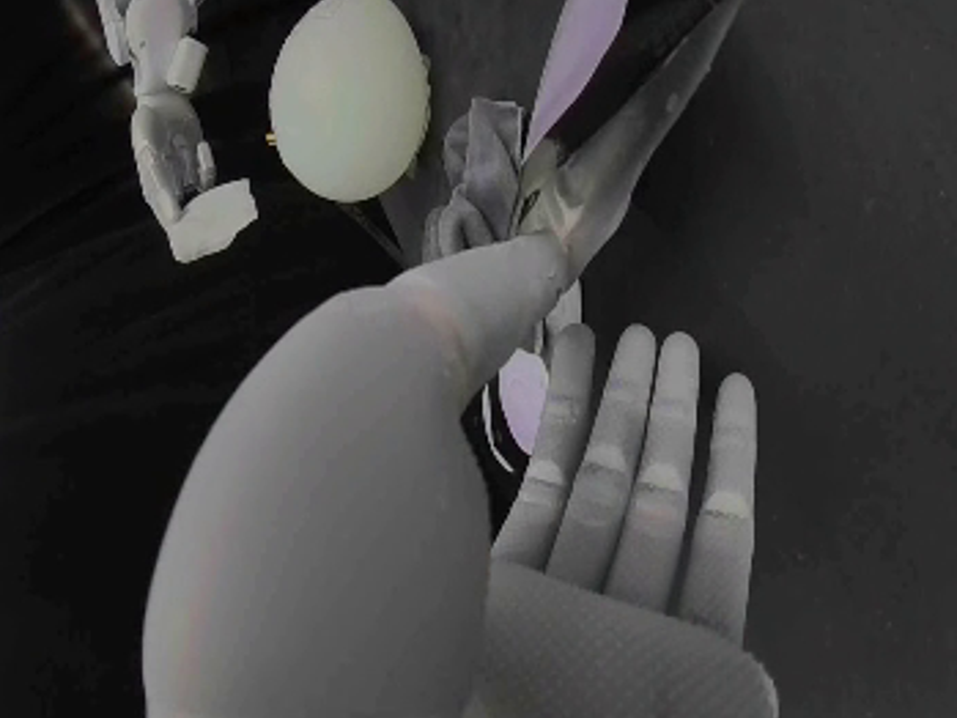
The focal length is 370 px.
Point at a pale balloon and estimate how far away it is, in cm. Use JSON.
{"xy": [352, 102], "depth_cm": 29.0}
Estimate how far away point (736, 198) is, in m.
0.122
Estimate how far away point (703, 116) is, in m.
0.122
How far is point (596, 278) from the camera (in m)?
0.216
